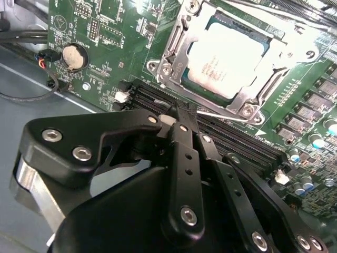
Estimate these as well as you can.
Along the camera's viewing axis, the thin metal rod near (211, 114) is 173 mm out.
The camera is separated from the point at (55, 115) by 179 mm.
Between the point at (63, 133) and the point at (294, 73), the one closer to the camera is the point at (63, 133).
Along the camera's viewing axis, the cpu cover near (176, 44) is 148 mm out.
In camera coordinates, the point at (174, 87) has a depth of 168 mm.
